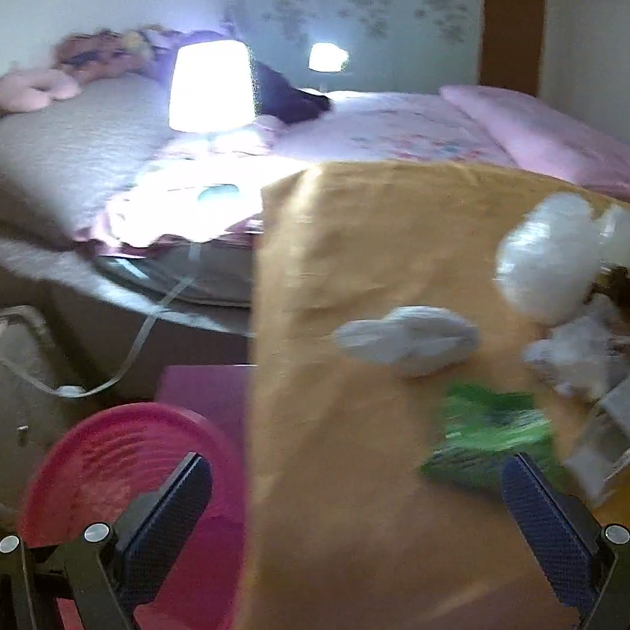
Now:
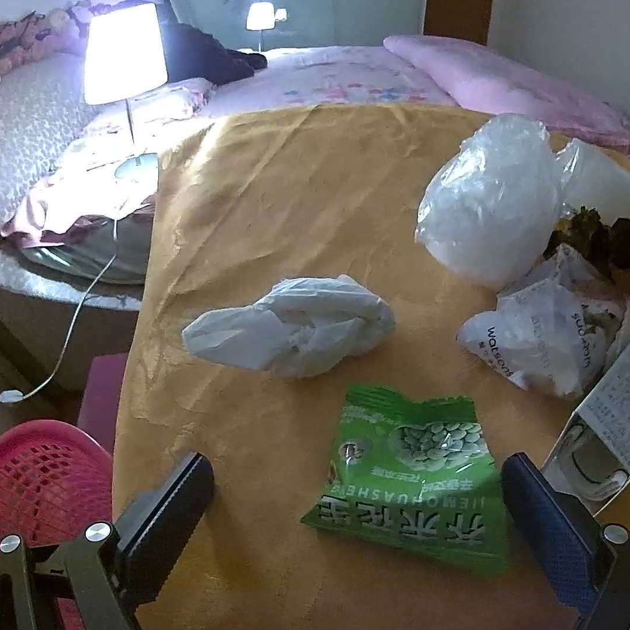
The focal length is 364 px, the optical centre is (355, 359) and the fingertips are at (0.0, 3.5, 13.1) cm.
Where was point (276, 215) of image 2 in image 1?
[382, 256]
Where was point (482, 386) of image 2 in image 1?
[539, 390]
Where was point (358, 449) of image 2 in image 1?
[458, 421]
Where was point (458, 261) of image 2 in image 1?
[524, 304]
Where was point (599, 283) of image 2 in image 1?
[625, 324]
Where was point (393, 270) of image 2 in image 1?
[476, 308]
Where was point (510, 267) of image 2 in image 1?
[561, 310]
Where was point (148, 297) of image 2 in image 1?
[279, 309]
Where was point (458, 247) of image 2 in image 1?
[524, 294]
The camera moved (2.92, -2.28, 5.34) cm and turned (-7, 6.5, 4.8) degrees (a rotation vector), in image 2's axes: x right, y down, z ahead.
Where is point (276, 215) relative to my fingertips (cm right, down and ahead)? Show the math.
In image 1: (382, 256)
Lens distortion: too large to triangulate
Depth ≈ 19.4 cm
Right of the camera ≈ -4.5 cm
Down from the camera ≈ -8.2 cm
From the fingertips = (right, down, depth) - fingertips = (-4.5, -8.2, 19.4) - (0.0, 3.5, 13.1) = (-4.5, -11.7, 6.3) cm
Between the fingers? no
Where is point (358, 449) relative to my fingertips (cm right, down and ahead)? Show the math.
In image 1: (458, 421)
Lens distortion: small
With the camera's turn undone = (458, 421) rotated by (7, -6.5, -4.8) degrees = (416, 368)
Parallax in y = 368 - 449 = -81 px
Pixels from centre = 368 - 359 = 9 px
Depth = (focal length × move down - pixels from centre × move ahead) / parallax = (364 × (-2.28) - 9 × 5.34) / (-81) = (-829.92 - 48.06) / (-81) = -877.98 / (-81) = 10.8 cm
Right of the camera = (x - centre x) × depth / focal length = (358 - 355) × 10.8 / 364 = 0.1 cm
Down from the camera = (y - centre y) × depth / focal length = (449 - 359) × 10.8 / 364 = 2.7 cm
From the fingertips = (right, down, depth) - fingertips = (0.1, 2.7, 10.8) - (0.0, 3.5, 13.1) = (0.1, -0.8, -2.3) cm
Between the fingers? maybe
